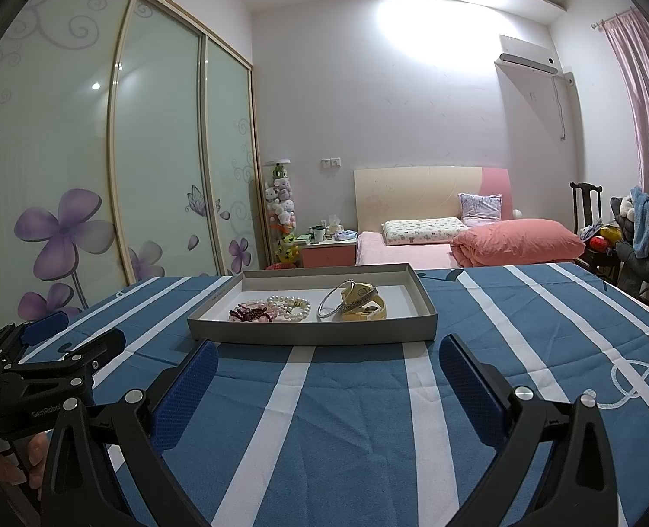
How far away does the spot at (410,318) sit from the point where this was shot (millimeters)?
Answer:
286
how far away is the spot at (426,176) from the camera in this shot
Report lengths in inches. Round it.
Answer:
83
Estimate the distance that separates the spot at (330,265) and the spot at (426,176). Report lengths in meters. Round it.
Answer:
1.13
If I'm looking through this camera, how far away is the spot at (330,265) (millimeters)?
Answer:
2156
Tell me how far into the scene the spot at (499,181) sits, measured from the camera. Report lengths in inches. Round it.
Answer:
77
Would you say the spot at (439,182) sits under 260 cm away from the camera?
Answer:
Yes
